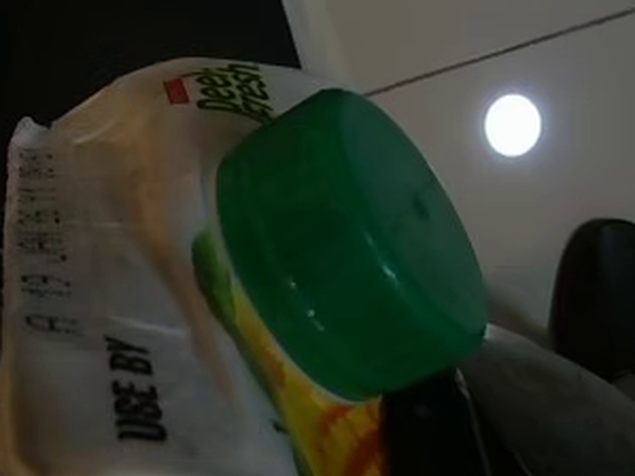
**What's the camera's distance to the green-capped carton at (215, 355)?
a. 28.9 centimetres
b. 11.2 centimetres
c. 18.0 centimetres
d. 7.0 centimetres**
d. 7.0 centimetres

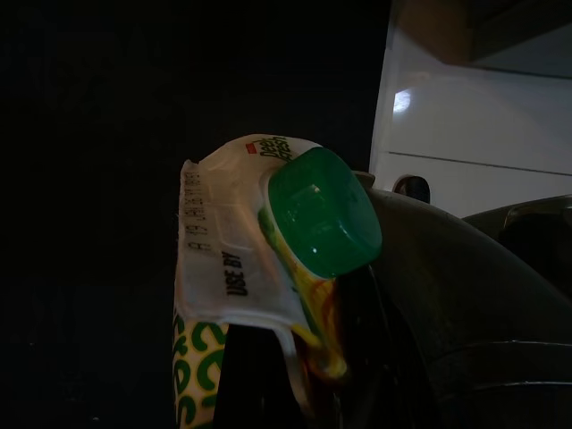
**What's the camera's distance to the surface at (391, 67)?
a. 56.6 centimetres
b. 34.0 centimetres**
a. 56.6 centimetres

